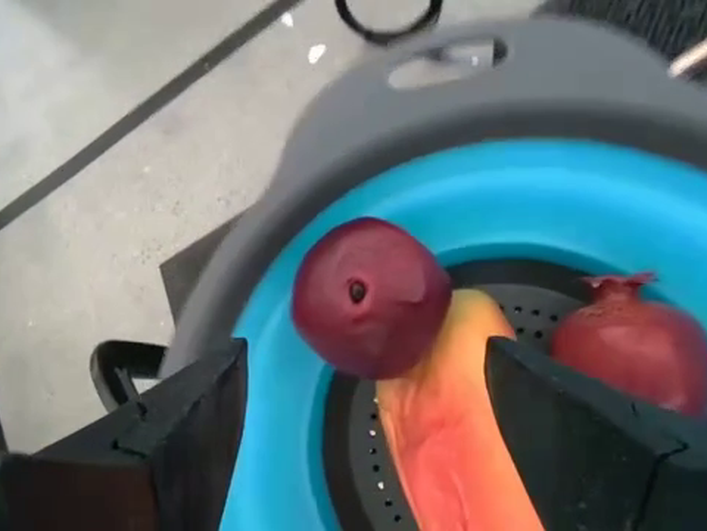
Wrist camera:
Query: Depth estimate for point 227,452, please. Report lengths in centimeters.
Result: about 8.9 centimeters
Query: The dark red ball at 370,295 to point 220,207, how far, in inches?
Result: about 52.4 inches
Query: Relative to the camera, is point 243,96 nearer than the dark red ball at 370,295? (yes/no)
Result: no
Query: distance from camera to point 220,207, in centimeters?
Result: about 137.9 centimeters
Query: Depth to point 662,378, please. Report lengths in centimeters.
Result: about 14.2 centimeters
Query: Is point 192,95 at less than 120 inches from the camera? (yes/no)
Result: yes
